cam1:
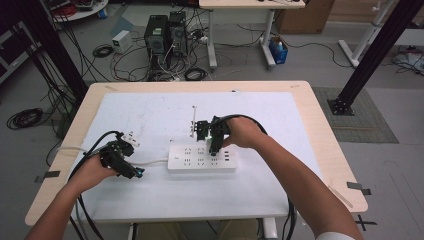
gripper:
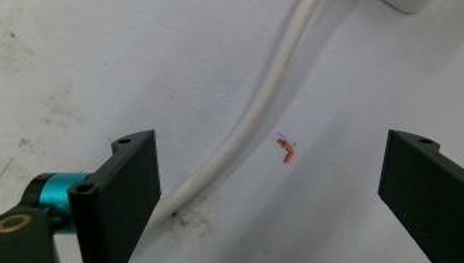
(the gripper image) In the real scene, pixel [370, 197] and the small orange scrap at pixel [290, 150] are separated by 1.6 inches, point to point.
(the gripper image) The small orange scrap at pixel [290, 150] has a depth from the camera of 5.3 inches.
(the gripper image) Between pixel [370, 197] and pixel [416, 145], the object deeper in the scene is pixel [370, 197].
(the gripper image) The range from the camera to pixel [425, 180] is 3.2 inches.
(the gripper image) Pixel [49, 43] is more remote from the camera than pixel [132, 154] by 2.4 inches.
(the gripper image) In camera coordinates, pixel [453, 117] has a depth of 5.2 inches.
